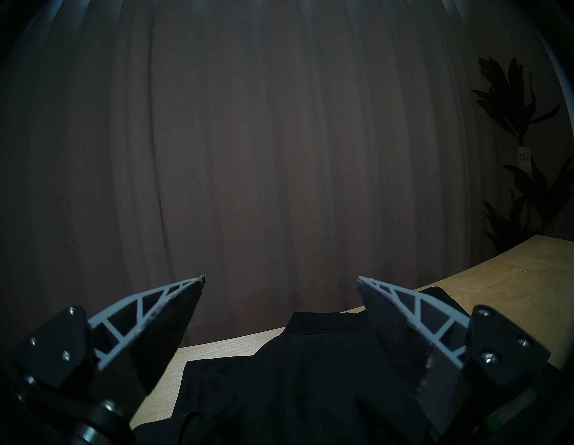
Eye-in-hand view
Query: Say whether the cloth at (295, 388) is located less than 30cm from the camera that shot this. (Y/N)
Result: Y.
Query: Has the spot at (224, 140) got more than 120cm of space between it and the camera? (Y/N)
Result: N.
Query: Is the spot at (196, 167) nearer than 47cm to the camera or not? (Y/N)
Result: N.
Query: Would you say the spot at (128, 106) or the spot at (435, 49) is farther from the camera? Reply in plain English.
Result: Between the spot at (128, 106) and the spot at (435, 49), the more distant from the lens is the spot at (435, 49).
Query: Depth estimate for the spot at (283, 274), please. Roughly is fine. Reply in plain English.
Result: The spot at (283, 274) sits 87cm from the camera.
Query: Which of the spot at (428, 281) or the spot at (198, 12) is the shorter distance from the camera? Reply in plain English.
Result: In the depth comparison of the spot at (428, 281) and the spot at (198, 12), the closer one is the spot at (198, 12).
